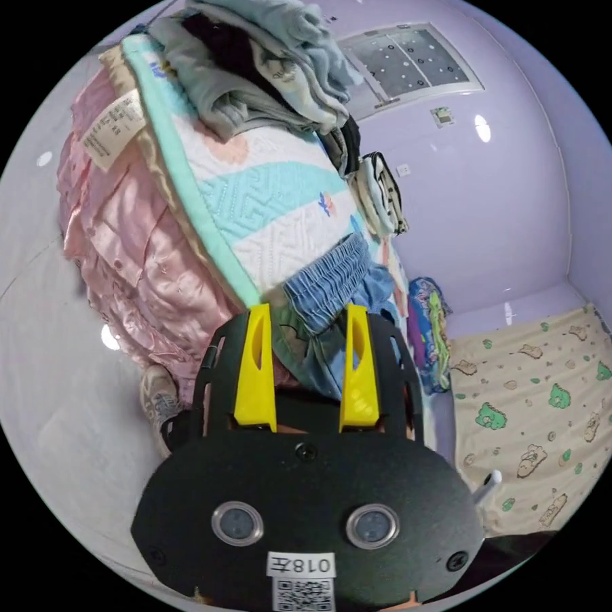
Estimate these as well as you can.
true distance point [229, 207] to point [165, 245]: 0.09 m
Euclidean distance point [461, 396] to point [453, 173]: 2.21 m
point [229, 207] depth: 0.18 m
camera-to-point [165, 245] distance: 0.18 m
